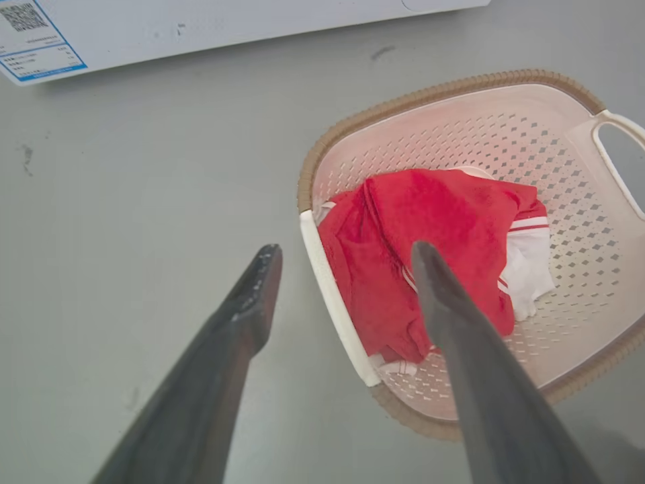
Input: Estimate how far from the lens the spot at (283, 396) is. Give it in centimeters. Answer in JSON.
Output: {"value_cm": 35.3}
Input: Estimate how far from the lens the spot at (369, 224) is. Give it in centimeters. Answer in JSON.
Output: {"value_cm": 33.9}
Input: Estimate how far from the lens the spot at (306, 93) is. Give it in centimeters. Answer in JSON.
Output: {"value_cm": 43.6}
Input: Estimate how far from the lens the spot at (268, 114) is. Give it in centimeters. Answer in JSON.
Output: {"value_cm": 42.6}
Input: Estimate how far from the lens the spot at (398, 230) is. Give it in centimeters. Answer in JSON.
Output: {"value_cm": 32.6}
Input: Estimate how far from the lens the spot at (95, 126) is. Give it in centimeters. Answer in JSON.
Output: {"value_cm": 41.4}
